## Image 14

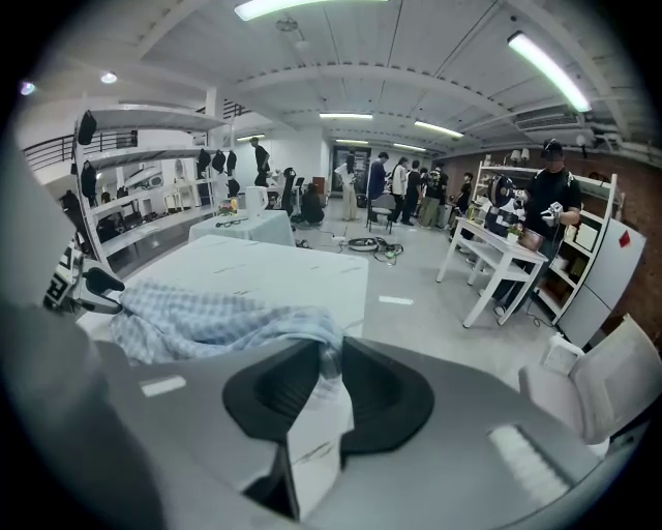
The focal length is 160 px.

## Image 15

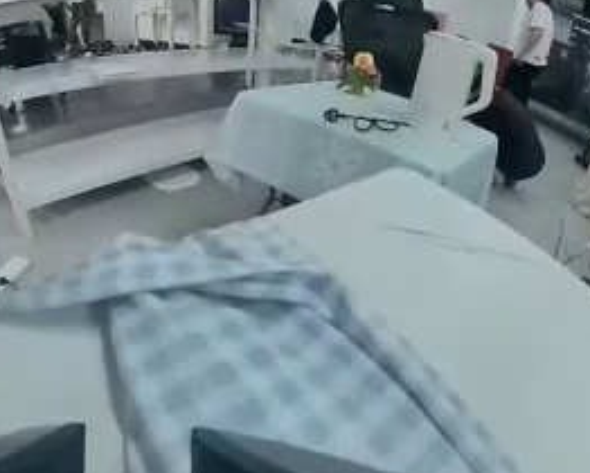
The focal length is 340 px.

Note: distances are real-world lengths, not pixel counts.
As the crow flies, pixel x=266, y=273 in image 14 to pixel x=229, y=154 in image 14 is 2.48 m.
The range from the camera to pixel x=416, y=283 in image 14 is 1.65 m.
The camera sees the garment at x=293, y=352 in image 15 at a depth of 0.18 m.
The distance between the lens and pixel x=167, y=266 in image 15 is 0.20 m.
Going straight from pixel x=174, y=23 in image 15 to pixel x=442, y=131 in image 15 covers 4.17 m.
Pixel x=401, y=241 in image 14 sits 2.73 m from the camera.
